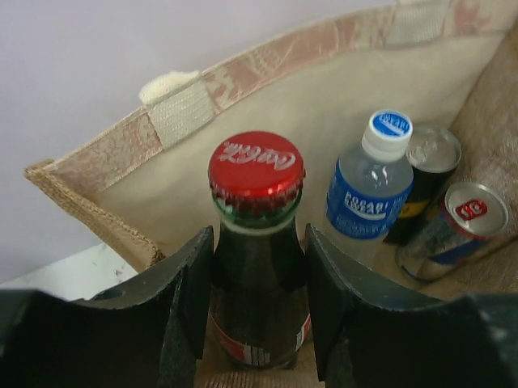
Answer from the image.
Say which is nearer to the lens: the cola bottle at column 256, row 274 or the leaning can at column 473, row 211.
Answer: The cola bottle is closest.
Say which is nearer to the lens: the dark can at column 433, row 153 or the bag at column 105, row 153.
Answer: The bag is closest.
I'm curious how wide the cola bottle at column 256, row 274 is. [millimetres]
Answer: 32 mm wide.
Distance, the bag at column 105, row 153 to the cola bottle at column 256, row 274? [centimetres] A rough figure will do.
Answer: roughly 12 cm
